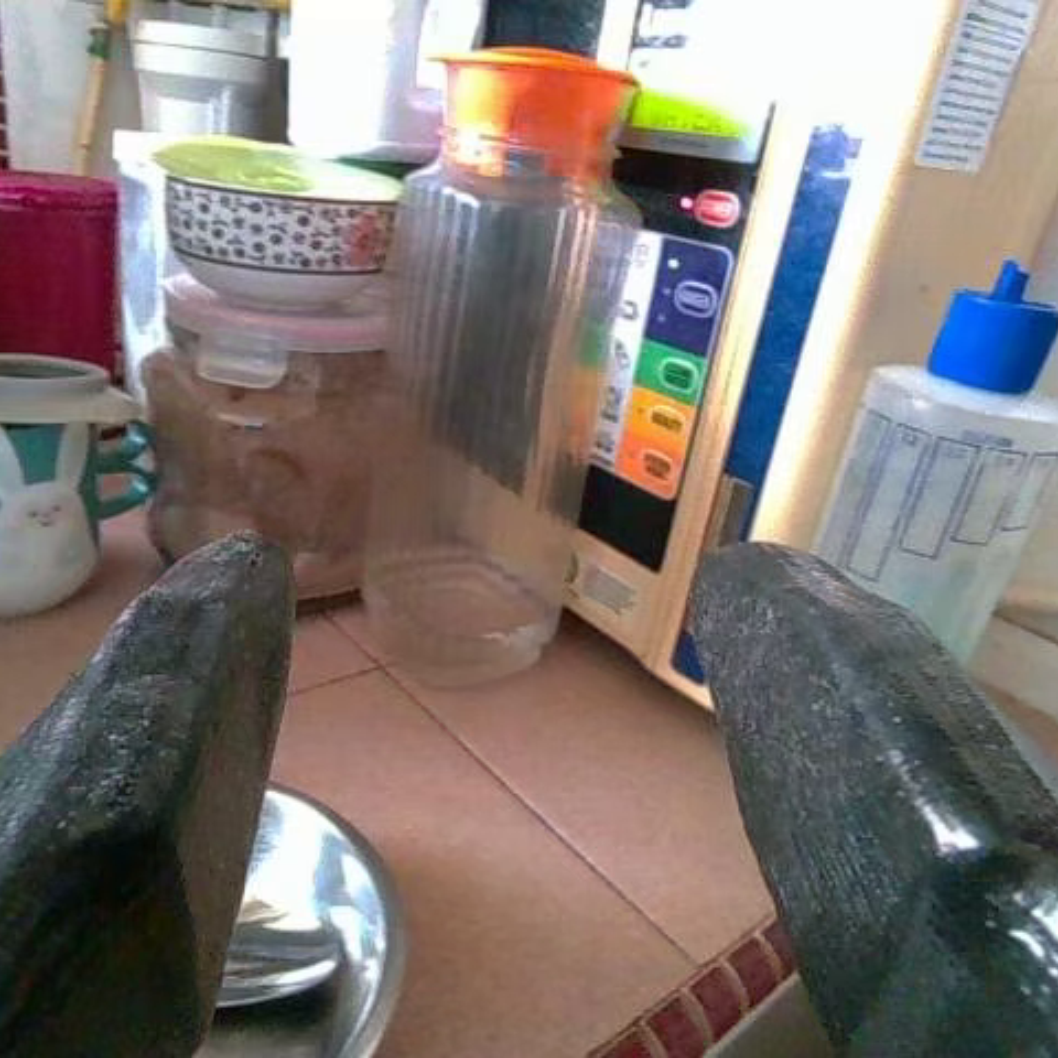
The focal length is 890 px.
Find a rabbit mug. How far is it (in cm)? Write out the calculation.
Pixel: (27, 505)
Edges: (7, 353), (48, 610)
Apparent size = √((48 - 7)² + (610 - 353)²) = 260 px
Real size ≈ 11.7 cm
Distance from the camera = focal length × real size / apparent size = 890 × 11.7 / 260 = 40.0 cm
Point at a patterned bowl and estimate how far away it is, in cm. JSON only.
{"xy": [278, 219], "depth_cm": 35.3}
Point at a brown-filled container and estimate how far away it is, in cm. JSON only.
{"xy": [243, 452], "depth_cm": 37.5}
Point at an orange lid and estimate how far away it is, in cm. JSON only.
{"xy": [536, 102], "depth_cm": 30.1}
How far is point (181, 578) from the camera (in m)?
0.086
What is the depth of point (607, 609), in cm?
39.9
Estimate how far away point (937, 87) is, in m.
0.262
